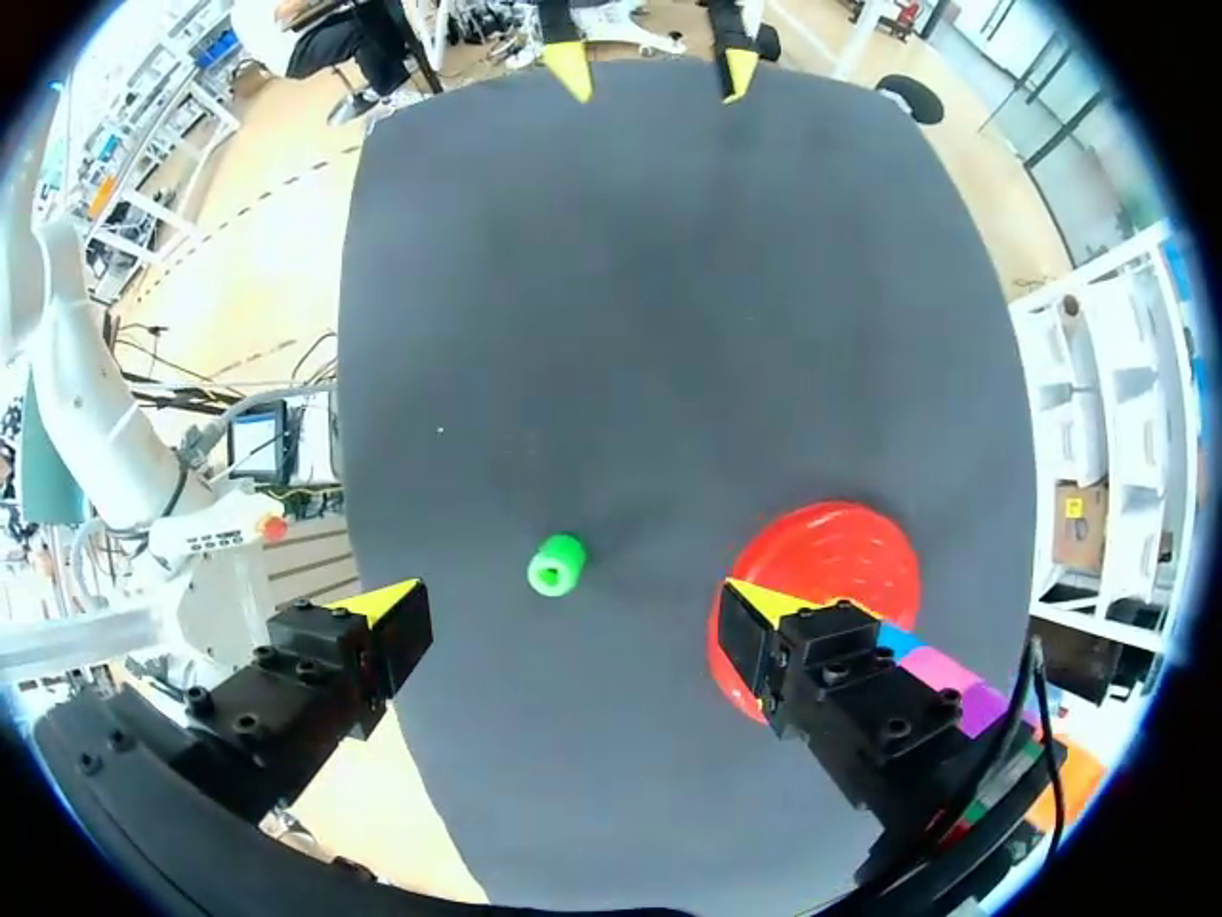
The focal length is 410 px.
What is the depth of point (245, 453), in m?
0.692
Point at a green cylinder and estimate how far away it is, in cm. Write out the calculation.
Location: (556, 564)
Edge pixels: (539, 550), (580, 581)
Span in pixels = √((580 - 539)² + (581 - 550)²) = 51 px
True span ≈ 2.7 cm
Distance from the camera = focal length × true span / span in pixels = 410 × 2.7 / 51 = 21.7 cm
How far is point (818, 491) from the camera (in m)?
0.239
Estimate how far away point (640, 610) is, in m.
0.245
